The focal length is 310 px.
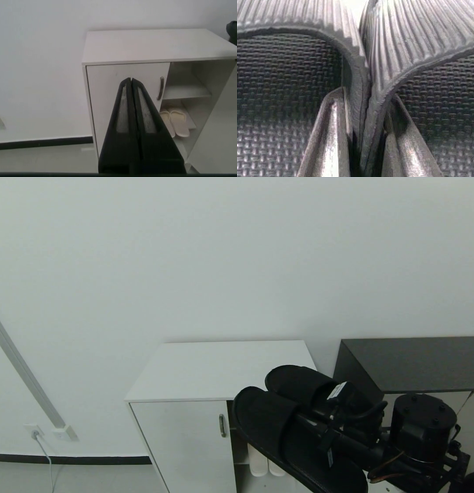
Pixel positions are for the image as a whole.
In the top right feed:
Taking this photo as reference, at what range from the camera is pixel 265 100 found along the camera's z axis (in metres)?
0.152

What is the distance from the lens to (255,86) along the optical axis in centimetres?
15.4

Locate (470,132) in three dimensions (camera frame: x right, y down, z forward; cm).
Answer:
(5.5, 2.2, 15.2)

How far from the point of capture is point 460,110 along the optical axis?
157mm

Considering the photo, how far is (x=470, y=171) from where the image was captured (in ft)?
0.468

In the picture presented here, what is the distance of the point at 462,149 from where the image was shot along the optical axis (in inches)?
5.80

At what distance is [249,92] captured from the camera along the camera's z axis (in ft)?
0.498

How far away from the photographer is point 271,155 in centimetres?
13.7

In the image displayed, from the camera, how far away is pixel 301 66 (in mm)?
161

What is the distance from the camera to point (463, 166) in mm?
144

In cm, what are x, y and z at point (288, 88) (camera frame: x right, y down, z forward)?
(-3.4, 0.0, 15.6)

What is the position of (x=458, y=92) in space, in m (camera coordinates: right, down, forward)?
(0.051, 0.003, 0.160)
